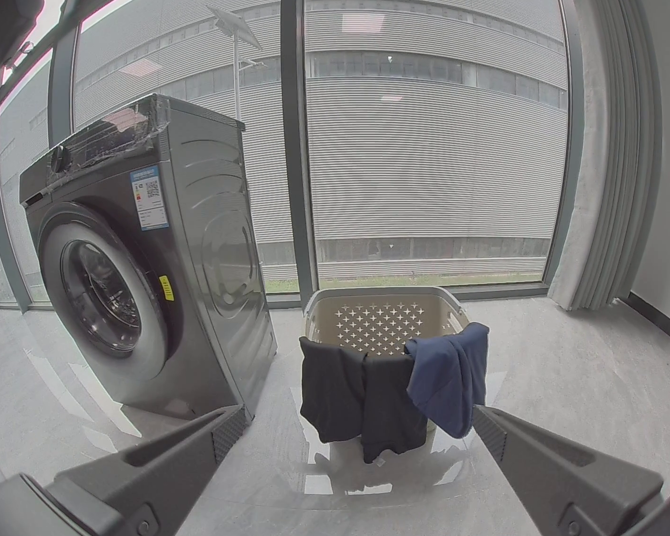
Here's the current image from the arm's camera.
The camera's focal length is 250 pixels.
How much further from the lens than pixel (428, 452) is pixel (352, 106)?
a. 27cm
b. 9cm
c. 47cm
d. 16cm
-> c. 47cm
From pixel (480, 236), how far is pixel (435, 428)?
a. 24cm
b. 39cm
c. 63cm
d. 102cm
-> d. 102cm
Which is nearer to us in this shot, pixel (435, 428) or pixel (491, 232)?
a. pixel (435, 428)
b. pixel (491, 232)
-> a. pixel (435, 428)
please estimate depth for pixel (381, 231)
a. 174cm
b. 121cm
c. 252cm
d. 365cm
-> b. 121cm
What's the distance to pixel (480, 236) from the camera position?
a. 63cm
b. 120cm
-> b. 120cm
What distance separates pixel (322, 154) from the camera?
a. 299cm
b. 179cm
c. 108cm
d. 64cm
-> c. 108cm
